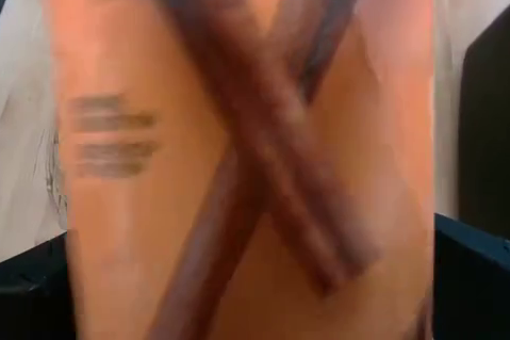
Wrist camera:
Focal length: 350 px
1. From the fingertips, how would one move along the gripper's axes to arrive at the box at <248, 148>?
8 mm to the left, 34 mm up and 38 mm back in the hand's frame.
